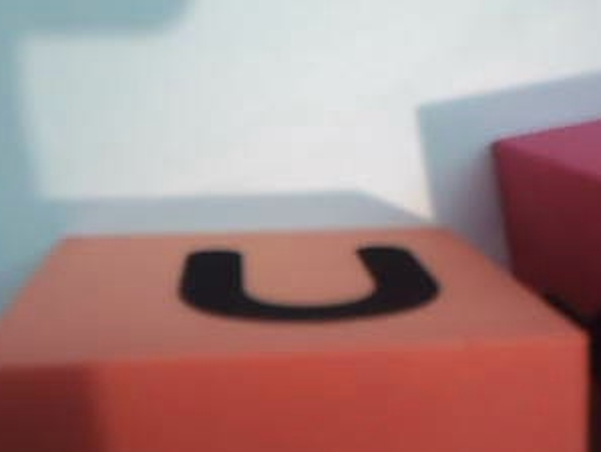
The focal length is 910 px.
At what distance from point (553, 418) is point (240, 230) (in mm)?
57

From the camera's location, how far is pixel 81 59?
120 millimetres

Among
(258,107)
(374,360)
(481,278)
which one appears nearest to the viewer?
(374,360)

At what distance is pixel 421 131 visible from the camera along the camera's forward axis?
0.413 ft

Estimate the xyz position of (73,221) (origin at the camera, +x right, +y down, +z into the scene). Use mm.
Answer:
(-30, -1, 124)

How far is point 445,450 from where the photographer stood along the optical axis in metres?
0.08

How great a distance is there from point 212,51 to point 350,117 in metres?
0.02

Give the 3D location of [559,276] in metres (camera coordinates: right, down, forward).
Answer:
(0.031, 0.006, 0.110)

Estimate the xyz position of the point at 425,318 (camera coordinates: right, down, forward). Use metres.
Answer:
(0.012, 0.009, 0.086)

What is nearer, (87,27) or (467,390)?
(467,390)

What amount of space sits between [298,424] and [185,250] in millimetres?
43

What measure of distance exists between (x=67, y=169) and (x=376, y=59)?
44mm

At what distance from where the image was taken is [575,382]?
0.265 feet

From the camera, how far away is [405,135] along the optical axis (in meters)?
0.13

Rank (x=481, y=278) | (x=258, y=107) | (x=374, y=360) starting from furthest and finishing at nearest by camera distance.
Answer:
1. (x=258, y=107)
2. (x=481, y=278)
3. (x=374, y=360)

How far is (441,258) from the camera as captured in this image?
0.11m

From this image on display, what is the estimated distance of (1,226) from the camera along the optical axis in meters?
0.12

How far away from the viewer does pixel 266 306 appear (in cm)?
9.1

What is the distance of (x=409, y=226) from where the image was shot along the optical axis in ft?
0.42

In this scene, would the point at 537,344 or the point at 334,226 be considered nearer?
the point at 537,344

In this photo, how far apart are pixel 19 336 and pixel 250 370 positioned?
21mm

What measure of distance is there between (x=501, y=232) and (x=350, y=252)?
0.090 feet

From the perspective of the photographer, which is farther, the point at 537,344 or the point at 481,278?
the point at 481,278
